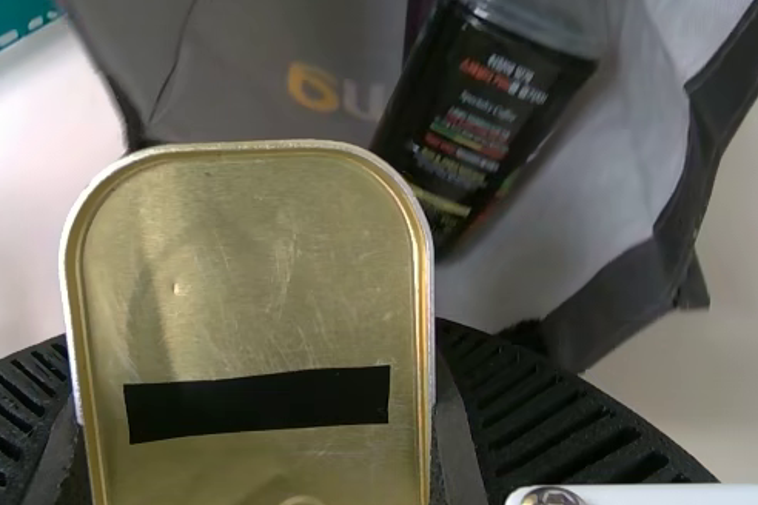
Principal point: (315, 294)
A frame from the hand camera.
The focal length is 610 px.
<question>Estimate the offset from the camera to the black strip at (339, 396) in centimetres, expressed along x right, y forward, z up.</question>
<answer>[0.4, 9.5, -1.6]</answer>
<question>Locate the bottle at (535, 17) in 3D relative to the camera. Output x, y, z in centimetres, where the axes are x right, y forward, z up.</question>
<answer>[7.7, 20.9, 9.6]</answer>
